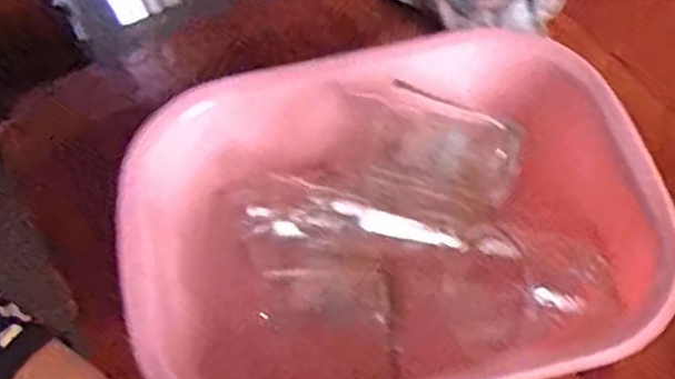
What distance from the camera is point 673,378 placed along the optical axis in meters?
0.451

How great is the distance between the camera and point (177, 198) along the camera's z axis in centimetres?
49.1

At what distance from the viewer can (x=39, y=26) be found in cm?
125.6

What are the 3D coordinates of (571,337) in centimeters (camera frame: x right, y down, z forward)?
(12.4, 7.8, 37.0)

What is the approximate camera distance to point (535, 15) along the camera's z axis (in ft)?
2.015

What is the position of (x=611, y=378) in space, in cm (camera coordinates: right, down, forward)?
(18.0, 12.4, 45.6)

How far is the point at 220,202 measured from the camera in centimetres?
50.8

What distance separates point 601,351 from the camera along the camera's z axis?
35.8 cm

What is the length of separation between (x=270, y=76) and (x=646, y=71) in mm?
338

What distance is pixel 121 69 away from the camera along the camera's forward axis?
663 millimetres

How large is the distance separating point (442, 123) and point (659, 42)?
31.0 centimetres

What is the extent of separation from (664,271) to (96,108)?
508mm

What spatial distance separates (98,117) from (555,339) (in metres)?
0.479

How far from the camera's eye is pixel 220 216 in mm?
508

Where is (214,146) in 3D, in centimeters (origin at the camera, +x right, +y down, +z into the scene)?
(-8.1, -2.8, 49.2)

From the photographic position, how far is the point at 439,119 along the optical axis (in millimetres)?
433
